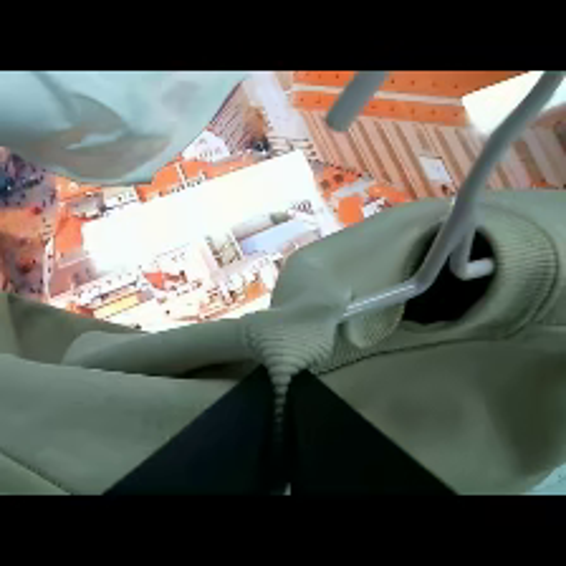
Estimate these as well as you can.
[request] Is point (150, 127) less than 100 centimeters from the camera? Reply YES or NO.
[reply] YES
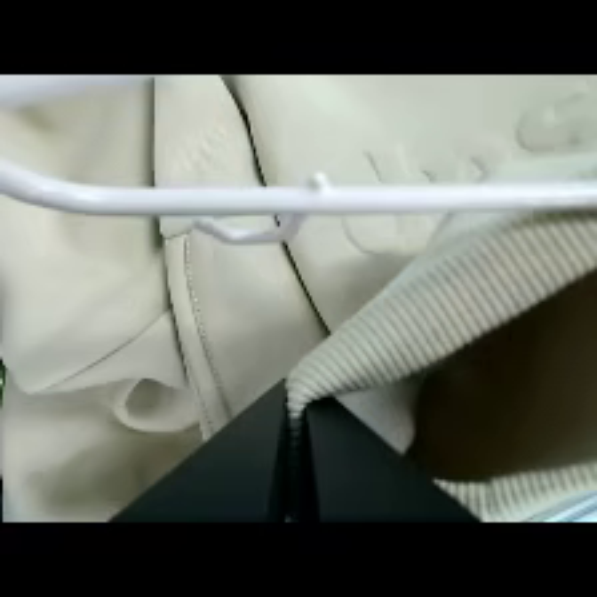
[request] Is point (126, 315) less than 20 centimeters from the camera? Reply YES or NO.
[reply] NO
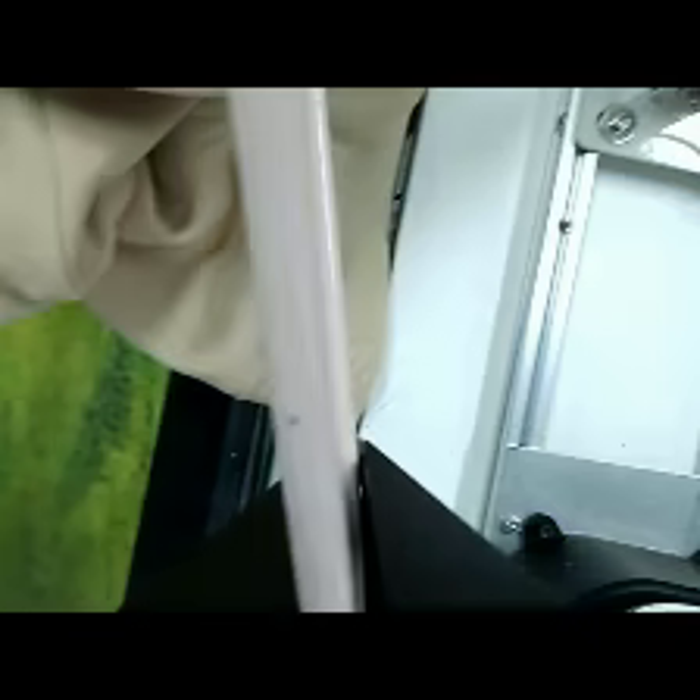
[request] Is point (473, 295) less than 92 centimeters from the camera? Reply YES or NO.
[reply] YES
